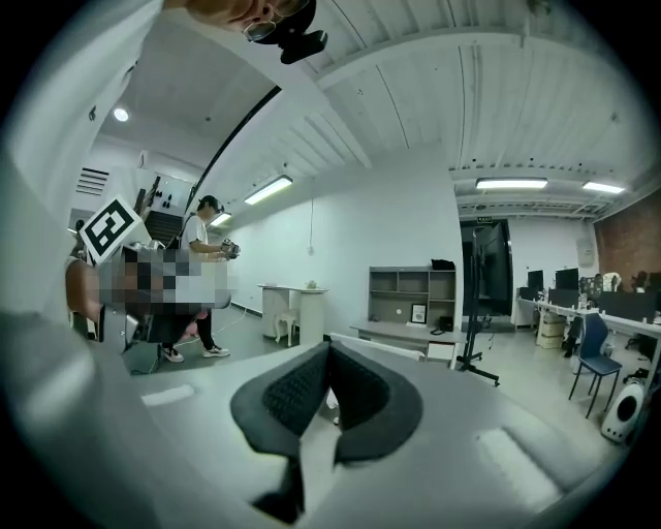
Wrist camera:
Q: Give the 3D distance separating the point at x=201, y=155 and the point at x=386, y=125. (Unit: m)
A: 2.832 m
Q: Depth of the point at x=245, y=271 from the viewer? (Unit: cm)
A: 350.5 cm
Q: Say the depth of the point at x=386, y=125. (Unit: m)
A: 1.407 m
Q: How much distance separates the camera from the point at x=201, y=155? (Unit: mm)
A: 1832 mm
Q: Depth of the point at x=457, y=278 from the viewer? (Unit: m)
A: 1.294 m
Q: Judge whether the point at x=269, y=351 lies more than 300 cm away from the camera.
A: no
